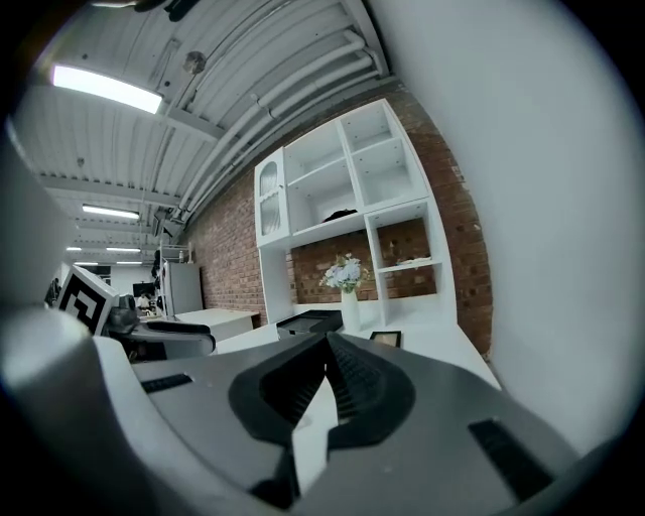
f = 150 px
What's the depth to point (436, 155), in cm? 70 cm.
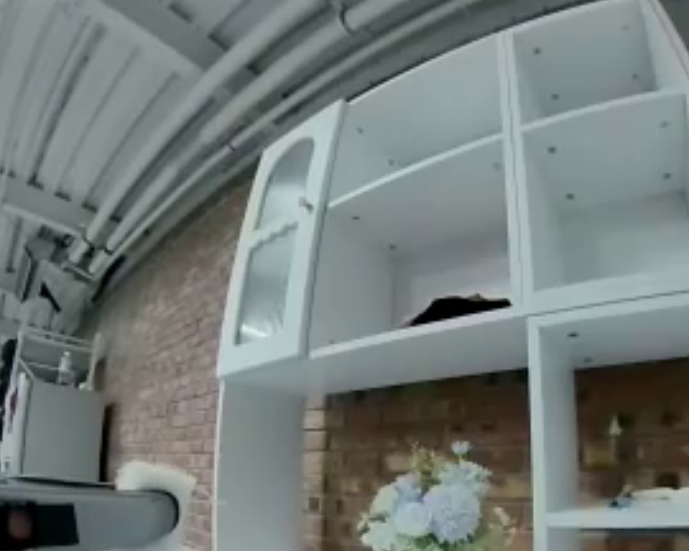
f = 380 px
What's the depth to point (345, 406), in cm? 99 cm.
